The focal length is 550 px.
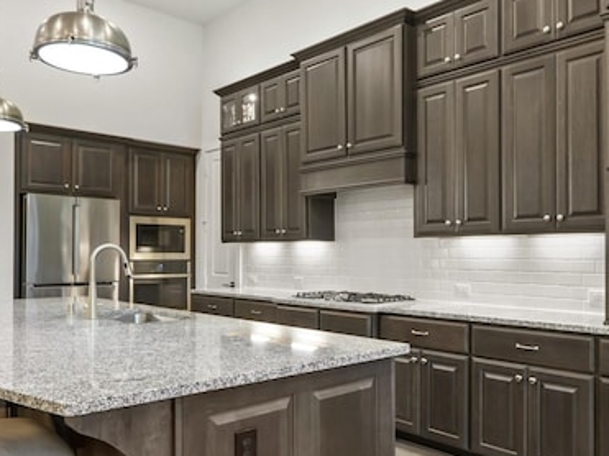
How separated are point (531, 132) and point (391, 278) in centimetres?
164

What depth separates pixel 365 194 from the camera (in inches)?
182

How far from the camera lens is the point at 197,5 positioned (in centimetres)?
624

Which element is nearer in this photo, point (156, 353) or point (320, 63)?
point (156, 353)

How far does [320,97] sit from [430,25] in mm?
1058

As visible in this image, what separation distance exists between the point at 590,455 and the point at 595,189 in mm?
1372

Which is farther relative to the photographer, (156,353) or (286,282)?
(286,282)

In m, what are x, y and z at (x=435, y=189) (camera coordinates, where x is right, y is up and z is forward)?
(0.90, 0.26, 3.78)

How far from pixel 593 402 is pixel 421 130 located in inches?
80.5

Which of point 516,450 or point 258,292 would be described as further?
point 258,292

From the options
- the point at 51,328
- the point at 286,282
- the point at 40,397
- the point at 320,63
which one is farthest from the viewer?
the point at 286,282

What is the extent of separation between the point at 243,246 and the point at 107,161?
1.68 meters

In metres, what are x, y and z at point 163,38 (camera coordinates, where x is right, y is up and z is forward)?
(-1.61, 2.16, 6.41)

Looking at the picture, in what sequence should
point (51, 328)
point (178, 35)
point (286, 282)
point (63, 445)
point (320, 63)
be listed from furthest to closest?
point (178, 35) → point (286, 282) → point (320, 63) → point (51, 328) → point (63, 445)

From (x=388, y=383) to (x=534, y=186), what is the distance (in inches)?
70.2

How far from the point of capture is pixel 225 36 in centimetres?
642

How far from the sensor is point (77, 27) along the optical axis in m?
2.21

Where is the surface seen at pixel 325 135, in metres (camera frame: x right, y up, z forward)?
(0.17, 0.74, 4.47)

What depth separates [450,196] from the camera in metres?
3.69

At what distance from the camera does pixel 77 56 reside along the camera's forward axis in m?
2.54

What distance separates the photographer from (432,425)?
3.40m

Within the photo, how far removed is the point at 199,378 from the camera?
4.88ft

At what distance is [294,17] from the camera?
5.53m
